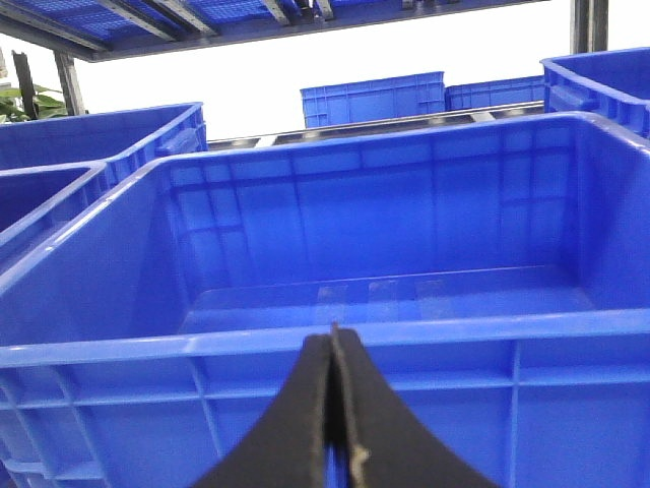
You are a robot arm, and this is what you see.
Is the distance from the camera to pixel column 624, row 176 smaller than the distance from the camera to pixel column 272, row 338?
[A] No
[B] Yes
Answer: A
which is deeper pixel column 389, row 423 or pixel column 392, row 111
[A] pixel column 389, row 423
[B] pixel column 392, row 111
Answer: B
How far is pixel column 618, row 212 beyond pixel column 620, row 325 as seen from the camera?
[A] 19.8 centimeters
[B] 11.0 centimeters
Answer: A
